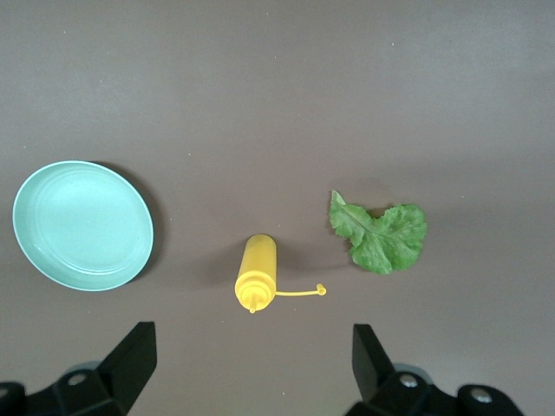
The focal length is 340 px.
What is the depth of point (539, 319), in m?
0.564
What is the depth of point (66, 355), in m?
0.565
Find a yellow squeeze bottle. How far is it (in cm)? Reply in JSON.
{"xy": [255, 285], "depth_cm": 37.5}
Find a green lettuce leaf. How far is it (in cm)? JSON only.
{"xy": [386, 242], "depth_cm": 50.9}
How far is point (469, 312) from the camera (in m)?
0.557
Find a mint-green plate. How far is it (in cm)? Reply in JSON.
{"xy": [83, 230], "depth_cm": 50.1}
